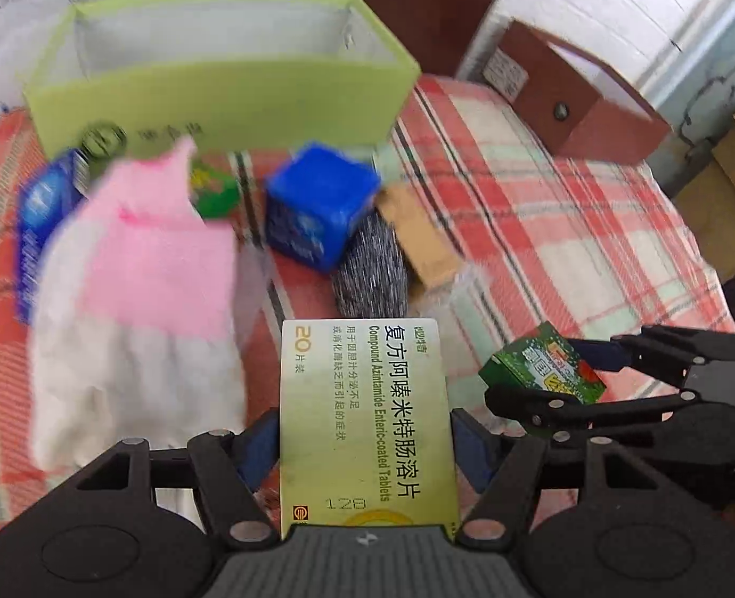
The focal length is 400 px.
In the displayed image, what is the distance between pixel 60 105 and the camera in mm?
163

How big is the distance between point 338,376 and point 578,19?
25.46 inches

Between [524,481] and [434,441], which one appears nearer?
[524,481]

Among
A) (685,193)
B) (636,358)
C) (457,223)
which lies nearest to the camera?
(636,358)

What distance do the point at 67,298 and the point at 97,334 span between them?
23 millimetres

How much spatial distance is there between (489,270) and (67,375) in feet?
0.95

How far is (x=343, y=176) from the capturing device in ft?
0.73

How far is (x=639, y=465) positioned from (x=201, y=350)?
16.4cm

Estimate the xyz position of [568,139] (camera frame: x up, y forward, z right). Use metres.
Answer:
(0.193, 0.403, 0.239)

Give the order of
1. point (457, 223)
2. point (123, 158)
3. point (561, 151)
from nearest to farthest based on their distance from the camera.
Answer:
point (123, 158) → point (457, 223) → point (561, 151)

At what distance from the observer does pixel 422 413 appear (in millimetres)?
138

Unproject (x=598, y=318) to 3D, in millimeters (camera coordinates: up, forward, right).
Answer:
(-17, 329, 219)

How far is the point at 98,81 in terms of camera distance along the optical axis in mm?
165

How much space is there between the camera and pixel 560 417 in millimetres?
154

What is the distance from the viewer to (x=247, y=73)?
0.694ft

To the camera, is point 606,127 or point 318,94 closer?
point 318,94

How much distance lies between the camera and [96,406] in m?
0.13

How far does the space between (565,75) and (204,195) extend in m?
0.42

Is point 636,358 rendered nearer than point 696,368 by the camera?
No

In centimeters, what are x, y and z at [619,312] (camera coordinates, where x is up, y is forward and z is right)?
(-1.0, 34.8, 25.8)

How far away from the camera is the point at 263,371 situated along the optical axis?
209 mm

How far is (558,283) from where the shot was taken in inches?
13.04

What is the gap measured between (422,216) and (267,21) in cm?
25.5
